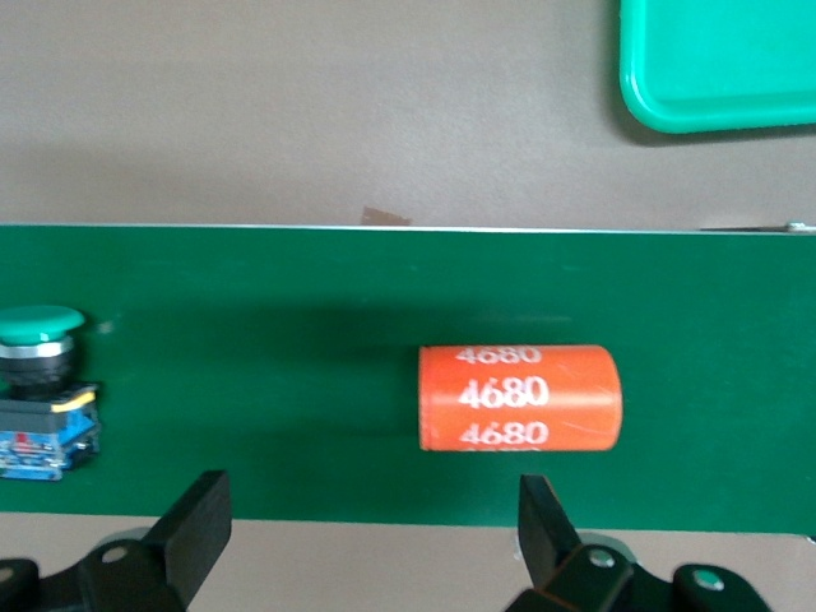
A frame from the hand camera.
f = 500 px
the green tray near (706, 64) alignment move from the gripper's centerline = right: 17.8 cm / up: 18.2 cm
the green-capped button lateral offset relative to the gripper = left: 15.7 cm
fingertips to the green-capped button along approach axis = 5.8 cm
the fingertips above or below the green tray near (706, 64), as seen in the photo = below
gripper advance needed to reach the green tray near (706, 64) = 13.1 cm
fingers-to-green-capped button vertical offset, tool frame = up: 4.6 cm
